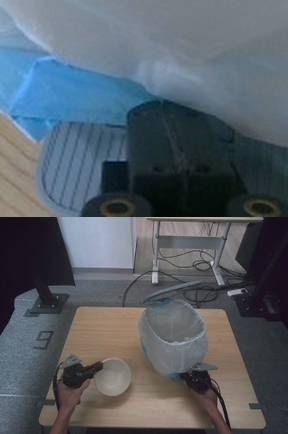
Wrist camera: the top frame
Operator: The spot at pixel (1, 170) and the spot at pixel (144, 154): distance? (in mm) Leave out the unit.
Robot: 66
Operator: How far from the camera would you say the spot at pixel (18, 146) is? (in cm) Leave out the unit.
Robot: 13.5
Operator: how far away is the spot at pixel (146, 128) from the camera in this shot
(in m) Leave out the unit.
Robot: 0.092
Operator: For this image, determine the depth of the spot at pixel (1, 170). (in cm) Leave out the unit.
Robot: 13.0
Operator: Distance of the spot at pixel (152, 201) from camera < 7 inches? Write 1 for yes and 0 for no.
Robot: 1
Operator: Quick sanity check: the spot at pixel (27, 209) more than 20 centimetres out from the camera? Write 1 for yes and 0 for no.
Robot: 0
